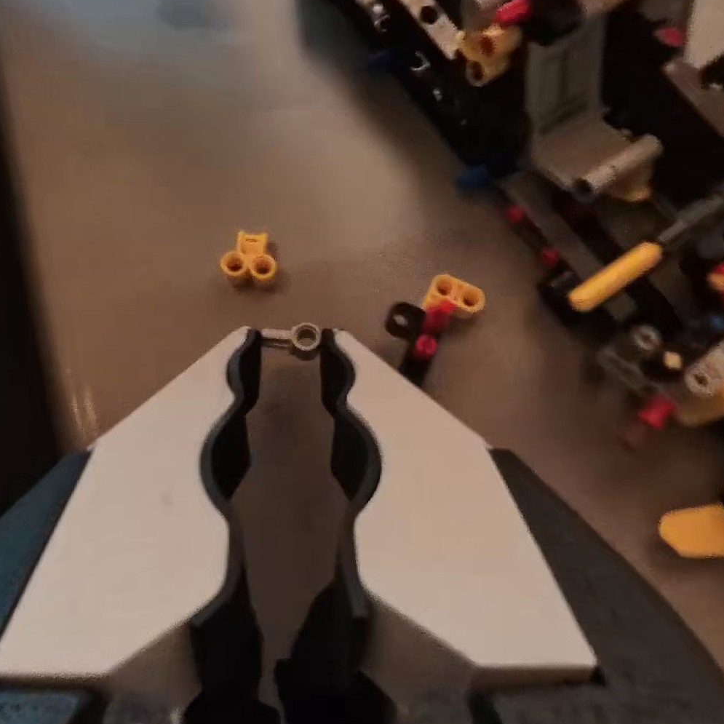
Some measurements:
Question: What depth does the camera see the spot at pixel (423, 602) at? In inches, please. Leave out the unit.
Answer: 2.8

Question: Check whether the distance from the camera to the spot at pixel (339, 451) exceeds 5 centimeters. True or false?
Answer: True.

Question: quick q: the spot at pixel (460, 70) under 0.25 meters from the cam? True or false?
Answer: True.

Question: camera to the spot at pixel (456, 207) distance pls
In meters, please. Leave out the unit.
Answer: 0.188

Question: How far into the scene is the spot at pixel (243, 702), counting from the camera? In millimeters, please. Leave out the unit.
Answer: 141

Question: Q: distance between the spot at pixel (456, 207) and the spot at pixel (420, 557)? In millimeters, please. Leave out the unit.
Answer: 134

